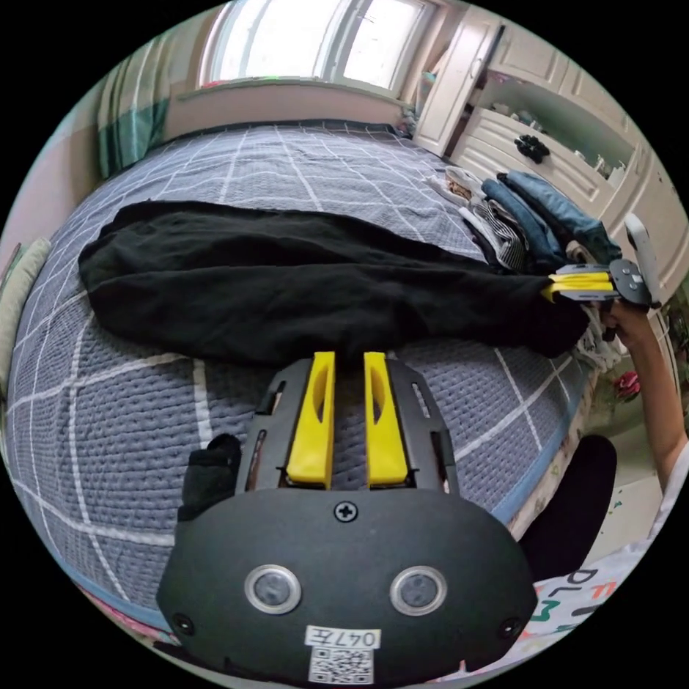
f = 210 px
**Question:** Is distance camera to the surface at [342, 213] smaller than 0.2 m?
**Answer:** No.

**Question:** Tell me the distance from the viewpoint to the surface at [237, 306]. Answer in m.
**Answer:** 0.182

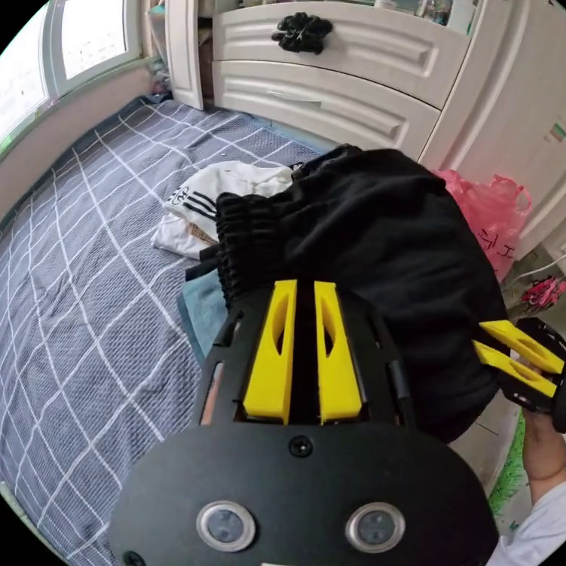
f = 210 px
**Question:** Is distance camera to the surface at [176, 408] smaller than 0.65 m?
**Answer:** Yes.

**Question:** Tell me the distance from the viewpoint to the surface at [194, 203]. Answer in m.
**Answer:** 0.438

